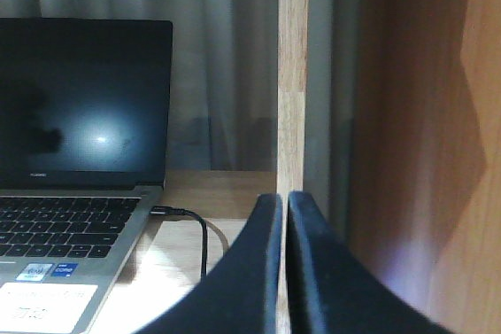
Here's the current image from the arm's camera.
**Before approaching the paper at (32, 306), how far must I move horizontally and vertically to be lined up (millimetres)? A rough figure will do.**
200mm left; 198mm down

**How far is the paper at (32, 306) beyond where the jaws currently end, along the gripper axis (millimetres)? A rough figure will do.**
172mm

